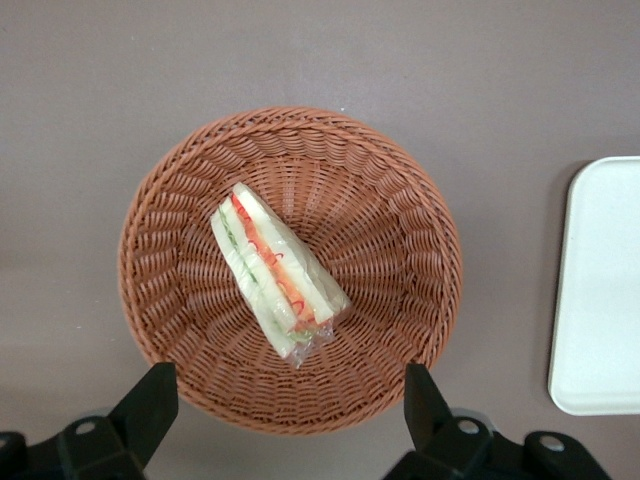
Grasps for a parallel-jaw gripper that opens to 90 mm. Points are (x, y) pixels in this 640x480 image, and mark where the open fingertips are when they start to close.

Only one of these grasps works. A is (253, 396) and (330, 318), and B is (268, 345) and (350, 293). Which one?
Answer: B

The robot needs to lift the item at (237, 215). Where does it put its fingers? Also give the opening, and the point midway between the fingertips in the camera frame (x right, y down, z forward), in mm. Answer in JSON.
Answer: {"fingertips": [[233, 307], [353, 307]], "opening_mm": 87, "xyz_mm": [-21, 45, 282]}

